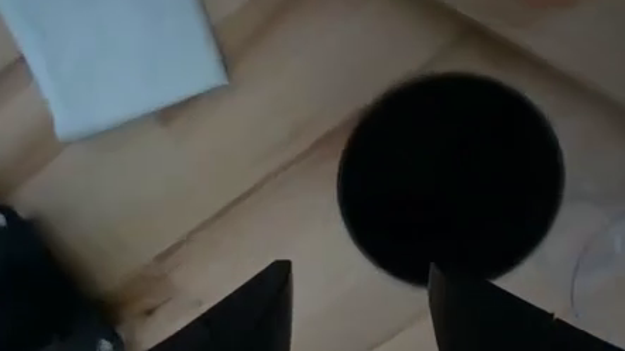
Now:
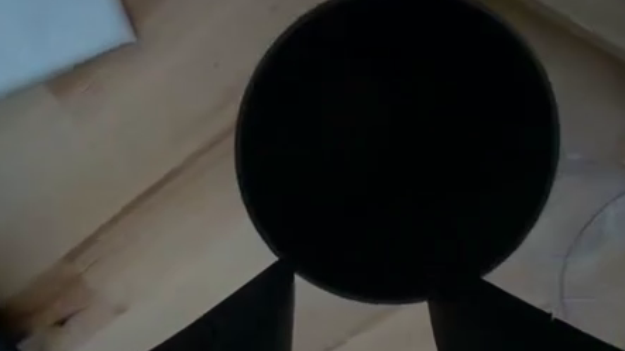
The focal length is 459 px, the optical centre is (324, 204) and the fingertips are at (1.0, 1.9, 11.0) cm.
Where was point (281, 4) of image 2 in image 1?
[351, 57]
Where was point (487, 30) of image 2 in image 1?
[514, 104]
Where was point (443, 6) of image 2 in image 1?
[483, 87]
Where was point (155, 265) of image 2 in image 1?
[231, 267]
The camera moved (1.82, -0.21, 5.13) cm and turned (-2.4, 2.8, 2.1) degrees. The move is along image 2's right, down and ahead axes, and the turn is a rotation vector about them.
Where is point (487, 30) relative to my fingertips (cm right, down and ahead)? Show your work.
Match in image 1: (514, 104)
Lens distortion: small
Corrected for the turn = (514, 104) rotated by (2.4, -2.8, -2.1) degrees = (486, 79)
Disparity in y = 79 - 30 = 49 px
Pixels from centre = 79 - 204 = -125 px
Depth = (focal length * move down - pixels from centre * move ahead) / disparity = (459 * (-0.21) - (-125) * 5.13) / 49 = (-96.39 - (-641.25)) / 49 = 544.86 / 49 = 11.1 cm
Right of the camera = (x - centre x) * depth / focal length = (487 - 324) * 11.1 / 459 = 3.9 cm
Down from the camera = (y - centre y) * depth / focal length = (30 - 204) * 11.1 / 459 = -4.2 cm
Offset = (right, down, depth) - fingertips = (3.9, -4.2, 11.1) - (1.0, 1.9, 11.0) = (2.9, -6.1, 0.1) cm
If I closed now, would that point be between the fingertips? no
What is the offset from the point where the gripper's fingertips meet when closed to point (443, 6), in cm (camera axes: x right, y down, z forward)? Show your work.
Match in image 1: (483, 87)
Lens distortion: small
Corrected for the turn = (483, 87) rotated by (2.4, -2.8, -2.1) degrees = (455, 63)
Disparity in y = 63 - 6 = 57 px
Pixels from centre = 63 - 204 = -141 px
Depth = (focal length * move down - pixels from centre * move ahead) / disparity = (459 * (-0.21) - (-141) * 5.13) / 57 = (-96.39 - (-723.33)) / 57 = 626.94 / 57 = 11.0 cm
Right of the camera = (x - centre x) * depth / focal length = (443 - 324) * 11.0 / 459 = 2.9 cm
Down from the camera = (y - centre y) * depth / focal length = (6 - 204) * 11.0 / 459 = -4.7 cm
Offset = (right, down, depth) - fingertips = (2.9, -4.7, 11.0) - (1.0, 1.9, 11.0) = (1.9, -6.6, 0.0) cm
If I closed now, would that point be between the fingertips? no
